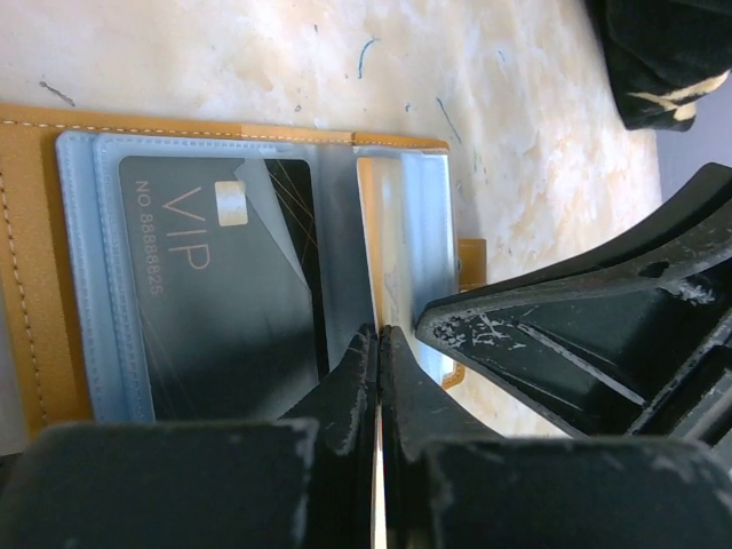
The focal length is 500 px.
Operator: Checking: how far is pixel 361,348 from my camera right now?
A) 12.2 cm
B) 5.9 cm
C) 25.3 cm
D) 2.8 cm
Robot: A)
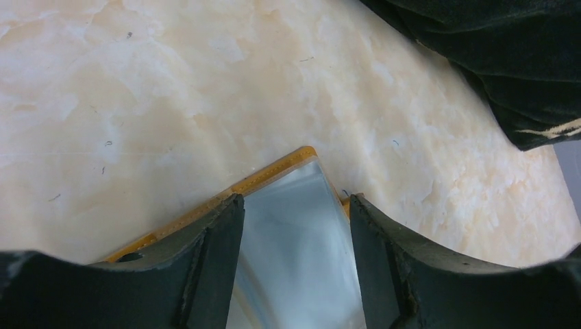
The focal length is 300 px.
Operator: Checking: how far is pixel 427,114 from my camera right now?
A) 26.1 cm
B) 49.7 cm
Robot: A)
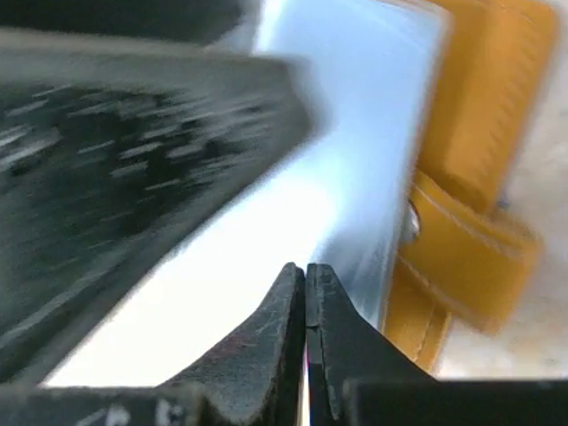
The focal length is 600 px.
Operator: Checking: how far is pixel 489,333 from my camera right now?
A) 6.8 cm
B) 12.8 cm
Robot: B)
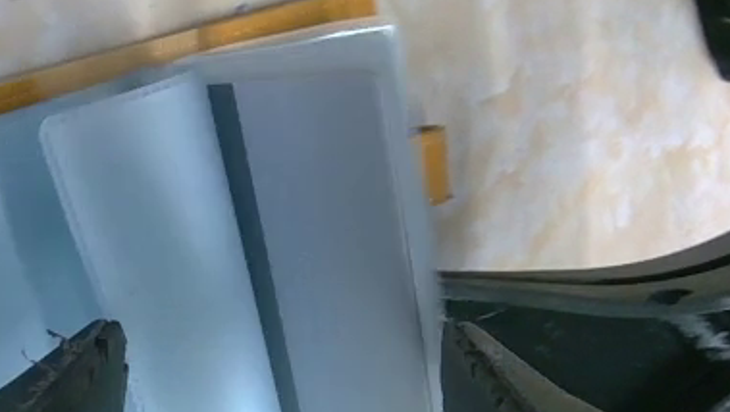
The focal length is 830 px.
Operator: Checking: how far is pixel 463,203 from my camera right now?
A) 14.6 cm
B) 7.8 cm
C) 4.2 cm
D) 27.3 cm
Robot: D)
